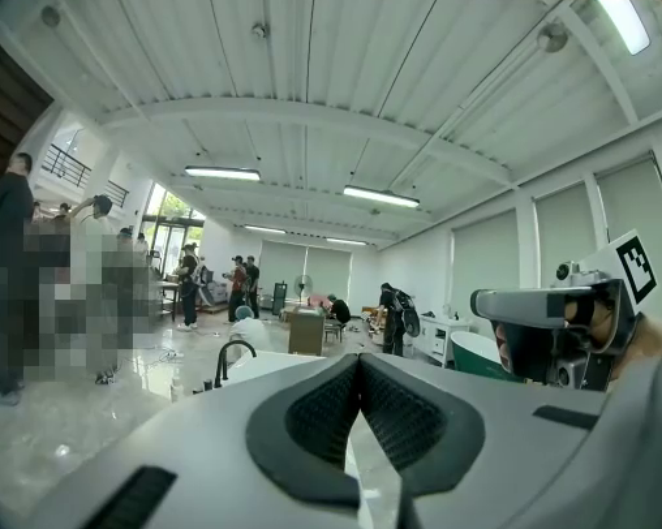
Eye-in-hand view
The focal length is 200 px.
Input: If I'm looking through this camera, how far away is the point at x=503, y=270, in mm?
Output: 2208 mm
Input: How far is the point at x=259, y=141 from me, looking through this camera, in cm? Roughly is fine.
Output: 219 cm
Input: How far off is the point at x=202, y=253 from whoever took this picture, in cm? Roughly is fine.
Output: 472 cm
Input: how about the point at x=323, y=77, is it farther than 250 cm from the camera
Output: No
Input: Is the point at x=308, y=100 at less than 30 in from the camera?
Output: No
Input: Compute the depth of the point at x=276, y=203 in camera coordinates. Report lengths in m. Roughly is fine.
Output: 4.11 m
